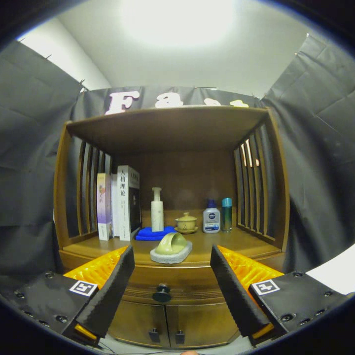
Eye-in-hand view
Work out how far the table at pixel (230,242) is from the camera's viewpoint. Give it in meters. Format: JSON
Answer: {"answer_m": 0.404}
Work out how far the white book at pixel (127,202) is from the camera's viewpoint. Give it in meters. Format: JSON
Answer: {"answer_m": 0.467}
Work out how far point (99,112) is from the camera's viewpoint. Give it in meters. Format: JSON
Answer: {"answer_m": 1.232}
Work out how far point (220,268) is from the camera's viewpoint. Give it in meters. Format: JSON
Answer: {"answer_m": 0.107}
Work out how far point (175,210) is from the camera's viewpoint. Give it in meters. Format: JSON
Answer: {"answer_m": 0.650}
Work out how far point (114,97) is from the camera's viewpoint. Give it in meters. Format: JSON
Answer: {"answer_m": 1.308}
